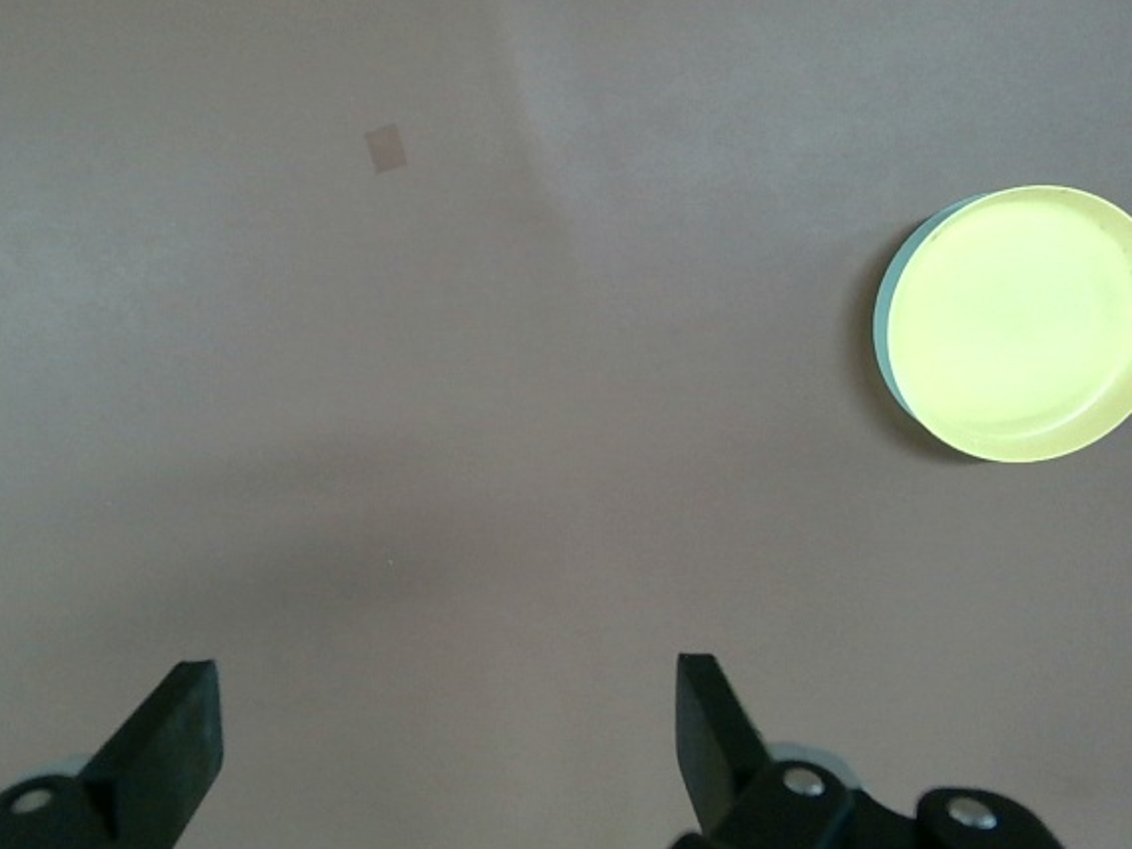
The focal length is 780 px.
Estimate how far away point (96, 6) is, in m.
0.539
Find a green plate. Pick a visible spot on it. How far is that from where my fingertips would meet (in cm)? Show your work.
Where the fingertips would meet: at (452, 671), depth ≈ 16.4 cm
Green plate: at (887, 319), depth ≈ 51.9 cm
Ahead = object depth - fingertip depth = 51.9 - 16.4 = 35.5 cm
Right of the fingertips ≈ 27.2 cm
Down from the fingertips ≈ -10.2 cm
Total distance = √(ahead² + right² + down²) = √(35.5² + 27.2² + (-10.2)²) = 45.9 cm
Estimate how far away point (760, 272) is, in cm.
54.6
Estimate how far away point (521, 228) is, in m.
0.548
